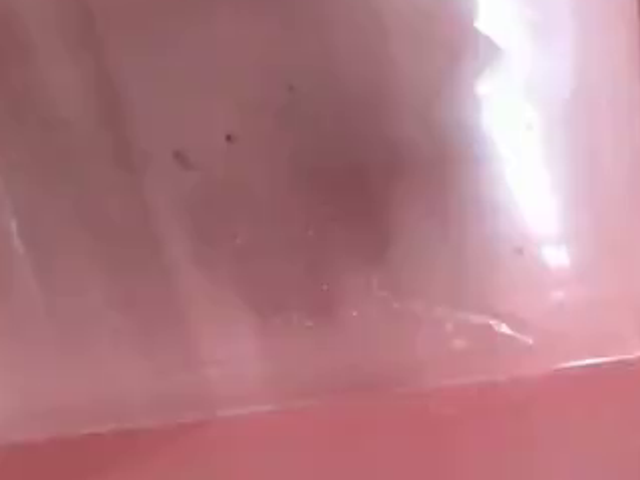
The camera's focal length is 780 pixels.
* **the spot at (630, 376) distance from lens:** 0.283 m
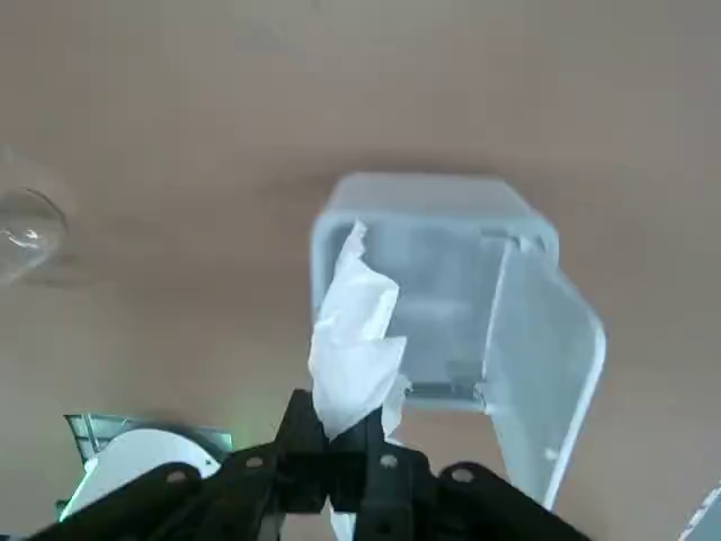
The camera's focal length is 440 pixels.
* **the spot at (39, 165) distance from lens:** 0.376 m
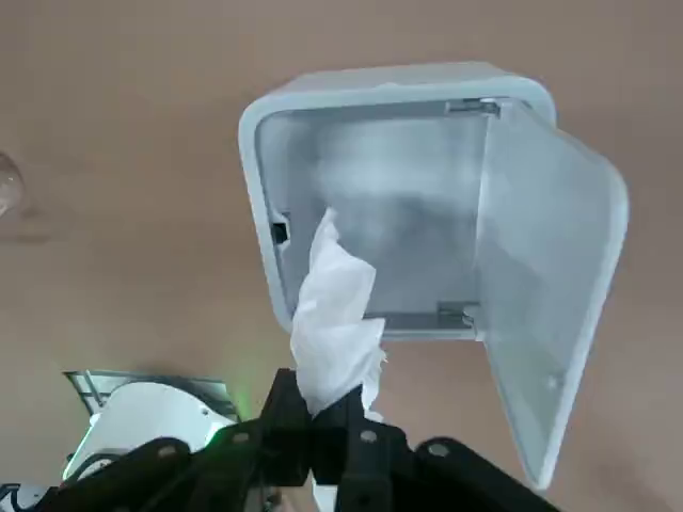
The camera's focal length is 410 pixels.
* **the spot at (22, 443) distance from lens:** 0.587 m
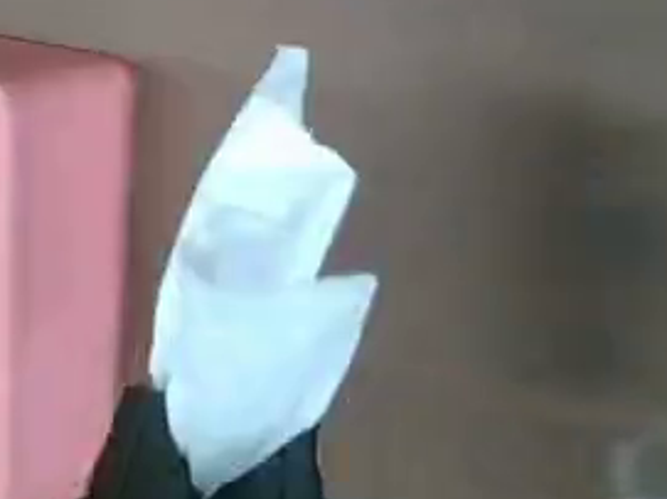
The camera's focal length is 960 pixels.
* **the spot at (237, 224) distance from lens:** 0.156 m
